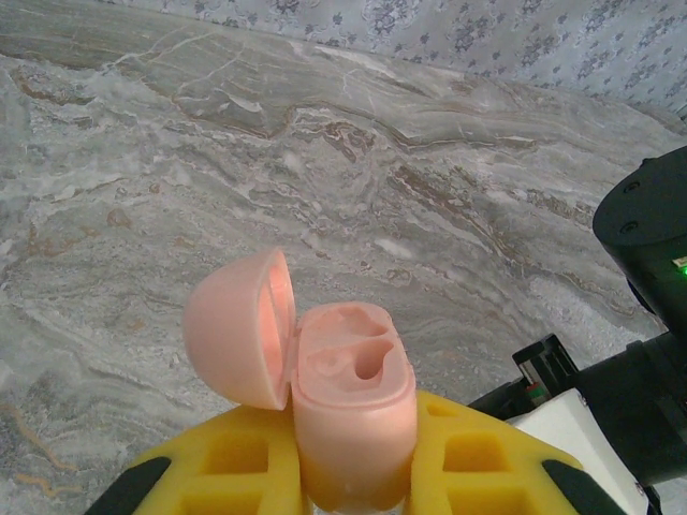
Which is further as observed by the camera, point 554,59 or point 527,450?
point 554,59

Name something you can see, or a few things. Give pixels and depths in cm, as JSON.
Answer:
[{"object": "lid", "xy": [237, 328], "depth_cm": 6.5}, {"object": "charging case", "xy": [354, 413], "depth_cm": 5.9}]

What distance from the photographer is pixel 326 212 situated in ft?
1.109

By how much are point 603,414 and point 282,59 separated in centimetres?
39.6

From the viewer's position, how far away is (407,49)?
51.9 centimetres

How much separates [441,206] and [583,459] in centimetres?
26.0

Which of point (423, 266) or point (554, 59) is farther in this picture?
point (554, 59)

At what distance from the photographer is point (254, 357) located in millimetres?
65

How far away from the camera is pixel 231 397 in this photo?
0.070 metres

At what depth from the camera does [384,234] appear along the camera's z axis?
349mm

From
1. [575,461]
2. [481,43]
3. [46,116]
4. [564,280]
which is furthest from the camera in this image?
[481,43]

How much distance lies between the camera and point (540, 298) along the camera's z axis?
377 mm

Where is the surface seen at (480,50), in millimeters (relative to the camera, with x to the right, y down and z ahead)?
(173, -272, 548)

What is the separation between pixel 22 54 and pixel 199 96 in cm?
12.5

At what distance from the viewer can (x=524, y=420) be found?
0.535 ft

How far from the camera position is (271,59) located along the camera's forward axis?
1.345 ft

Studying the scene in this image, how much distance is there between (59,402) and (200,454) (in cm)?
19.9

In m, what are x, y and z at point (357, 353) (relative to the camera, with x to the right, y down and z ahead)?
(0.002, 0.017, 0.076)
